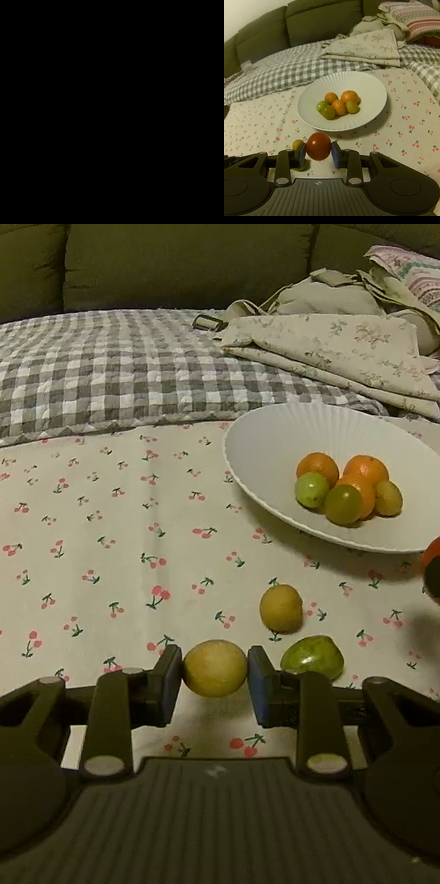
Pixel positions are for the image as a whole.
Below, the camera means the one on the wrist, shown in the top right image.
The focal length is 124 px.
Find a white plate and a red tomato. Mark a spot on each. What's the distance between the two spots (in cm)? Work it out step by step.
White plate: pixel (369, 85), depth ~ 29.0 cm
Red tomato: pixel (318, 146), depth ~ 12.9 cm
Difference in the image plane ~ 16.7 cm
Depth difference = 29.0 - 12.9 = 16.1 cm
Straight-line distance = sqrt(difference in the image plane**2 + depth difference**2) = sqrt(16.7**2 + 16.1**2) = 23.2 cm
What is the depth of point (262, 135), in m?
0.319
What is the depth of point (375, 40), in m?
0.413
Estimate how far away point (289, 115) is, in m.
0.343
